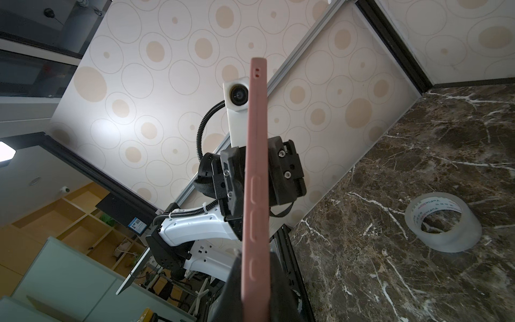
Which side of the image is free of the tape roll, left or right?
left
If the camera pans left, does the tape roll leave the frame earlier or later than whatever is at the centre right now?
earlier
